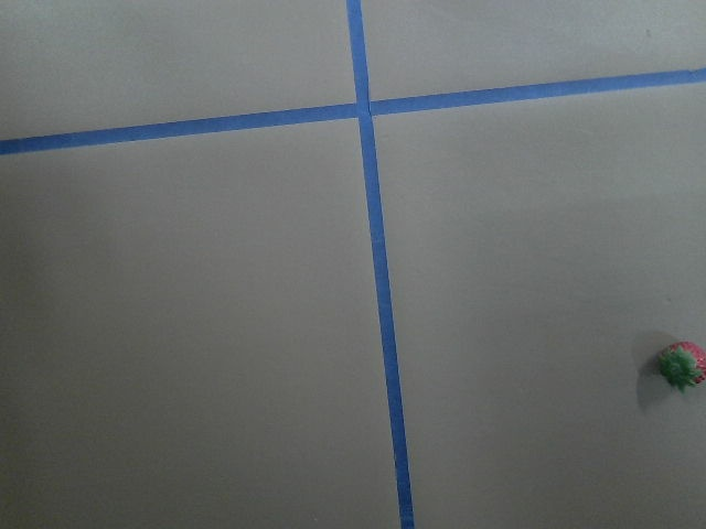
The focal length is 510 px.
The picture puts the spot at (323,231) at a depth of 36.6 cm.
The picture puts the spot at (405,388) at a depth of 37.4 cm.
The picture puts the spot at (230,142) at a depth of 36.1 cm.
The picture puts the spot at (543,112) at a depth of 36.4 cm.
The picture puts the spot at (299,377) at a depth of 37.2 cm.
